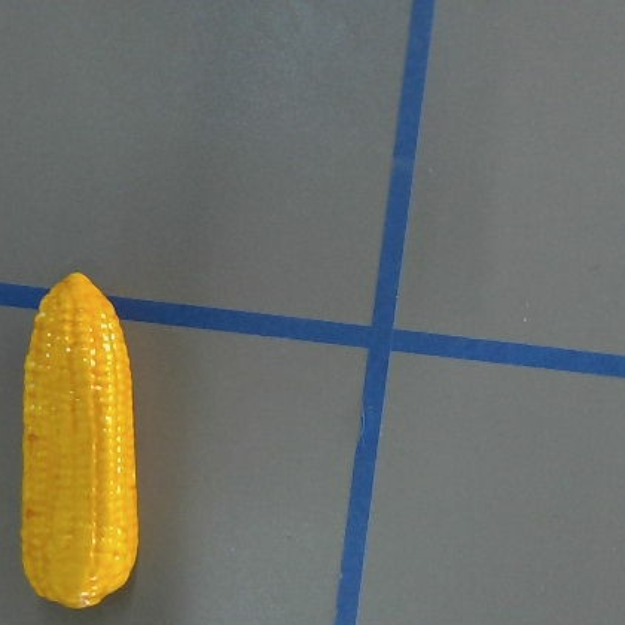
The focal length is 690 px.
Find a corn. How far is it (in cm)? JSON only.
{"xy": [79, 497], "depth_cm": 27.1}
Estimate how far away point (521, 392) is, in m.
0.313
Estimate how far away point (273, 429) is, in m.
0.312
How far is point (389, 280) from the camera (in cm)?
31.0
